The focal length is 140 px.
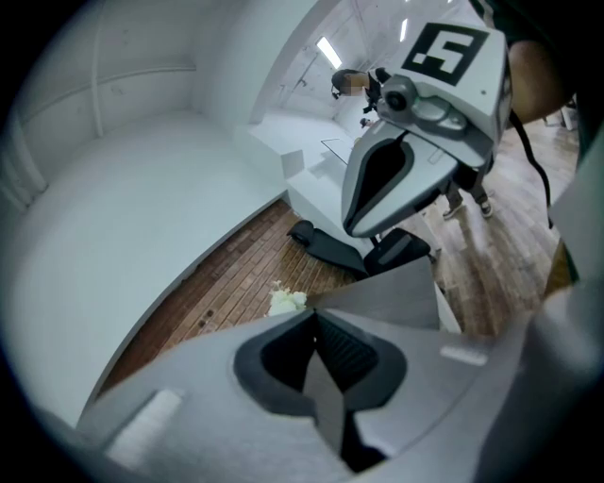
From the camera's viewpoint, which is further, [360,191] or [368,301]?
[368,301]

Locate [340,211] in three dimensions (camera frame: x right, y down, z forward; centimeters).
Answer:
(34.6, -28.2, 140.3)

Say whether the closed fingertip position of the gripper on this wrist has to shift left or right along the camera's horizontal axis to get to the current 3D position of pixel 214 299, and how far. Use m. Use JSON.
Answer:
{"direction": "left", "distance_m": 0.523}

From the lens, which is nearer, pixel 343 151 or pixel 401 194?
pixel 401 194

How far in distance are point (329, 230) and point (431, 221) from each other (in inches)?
47.29

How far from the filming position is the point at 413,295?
1.190 feet

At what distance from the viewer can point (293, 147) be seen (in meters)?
1.238

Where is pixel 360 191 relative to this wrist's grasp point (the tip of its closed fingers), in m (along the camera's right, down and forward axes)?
(0.042, -0.098, 0.011)

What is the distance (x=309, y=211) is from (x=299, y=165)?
0.505 m

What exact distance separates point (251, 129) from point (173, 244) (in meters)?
1.134

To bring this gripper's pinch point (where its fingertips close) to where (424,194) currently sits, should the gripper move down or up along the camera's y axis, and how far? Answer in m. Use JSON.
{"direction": "up", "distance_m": 0.085}

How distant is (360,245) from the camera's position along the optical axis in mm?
1313

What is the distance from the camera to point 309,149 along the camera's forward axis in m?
1.879

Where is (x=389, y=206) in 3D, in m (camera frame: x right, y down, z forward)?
(0.064, -0.026, 0.099)

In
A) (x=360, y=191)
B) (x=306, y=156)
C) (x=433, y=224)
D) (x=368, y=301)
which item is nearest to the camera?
(x=360, y=191)

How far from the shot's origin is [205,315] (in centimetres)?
62.2

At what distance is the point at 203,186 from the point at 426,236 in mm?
1849

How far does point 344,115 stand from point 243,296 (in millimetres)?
6569

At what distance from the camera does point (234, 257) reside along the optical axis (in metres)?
0.861

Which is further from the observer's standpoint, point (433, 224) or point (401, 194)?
point (433, 224)

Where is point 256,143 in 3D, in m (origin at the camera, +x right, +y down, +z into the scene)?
(-0.424, -0.818, 1.045)

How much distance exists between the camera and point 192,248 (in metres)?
0.632

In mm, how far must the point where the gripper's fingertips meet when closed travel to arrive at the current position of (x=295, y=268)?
984

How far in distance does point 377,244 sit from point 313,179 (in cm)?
92.5

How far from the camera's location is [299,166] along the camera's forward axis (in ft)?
4.422

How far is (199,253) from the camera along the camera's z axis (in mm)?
642

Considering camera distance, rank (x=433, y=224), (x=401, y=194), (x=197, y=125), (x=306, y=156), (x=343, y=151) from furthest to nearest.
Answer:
1. (x=343, y=151)
2. (x=306, y=156)
3. (x=433, y=224)
4. (x=197, y=125)
5. (x=401, y=194)
